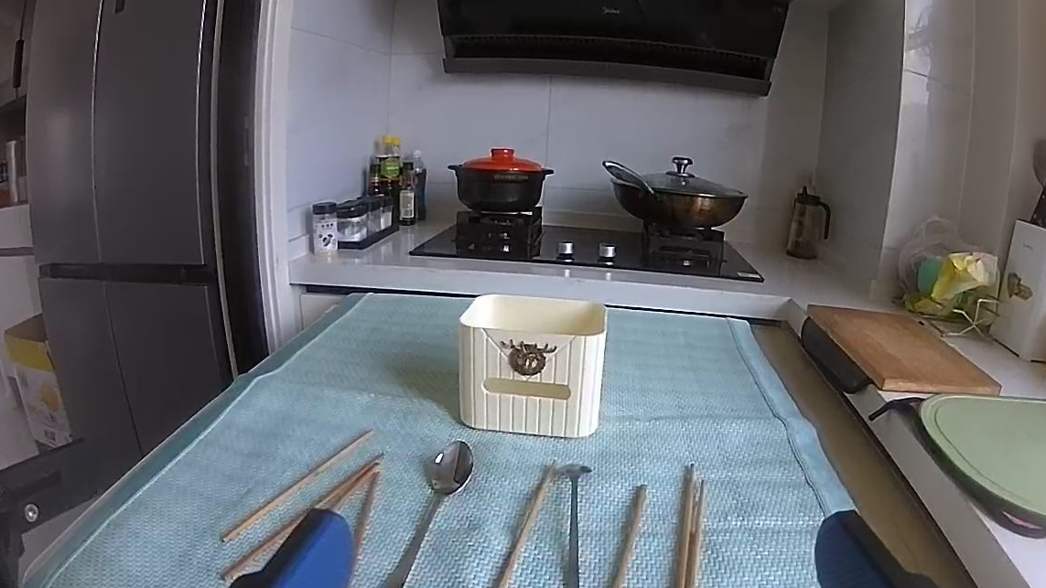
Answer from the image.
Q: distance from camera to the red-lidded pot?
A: 48.9 inches
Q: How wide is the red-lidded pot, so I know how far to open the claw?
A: 8.1 inches
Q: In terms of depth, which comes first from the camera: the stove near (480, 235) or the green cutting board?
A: The green cutting board
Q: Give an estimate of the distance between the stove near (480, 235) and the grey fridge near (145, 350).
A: 36.9 inches
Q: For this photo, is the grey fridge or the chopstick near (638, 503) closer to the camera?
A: The chopstick
